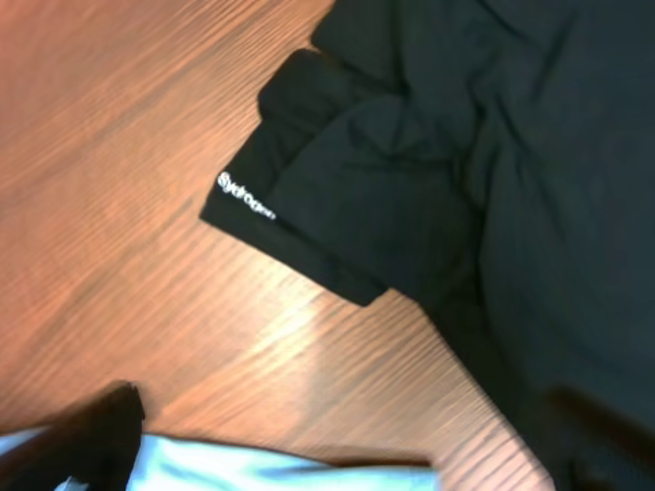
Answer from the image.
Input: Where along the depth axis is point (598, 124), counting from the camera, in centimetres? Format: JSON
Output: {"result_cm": 33.7}
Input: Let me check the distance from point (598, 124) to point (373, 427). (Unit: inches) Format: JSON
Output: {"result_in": 11.6}
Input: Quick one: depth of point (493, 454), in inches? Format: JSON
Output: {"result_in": 13.3}
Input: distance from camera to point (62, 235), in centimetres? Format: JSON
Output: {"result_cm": 35.7}
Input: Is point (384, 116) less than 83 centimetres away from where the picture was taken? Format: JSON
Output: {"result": true}
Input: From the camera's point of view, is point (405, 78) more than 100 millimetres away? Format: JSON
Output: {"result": true}
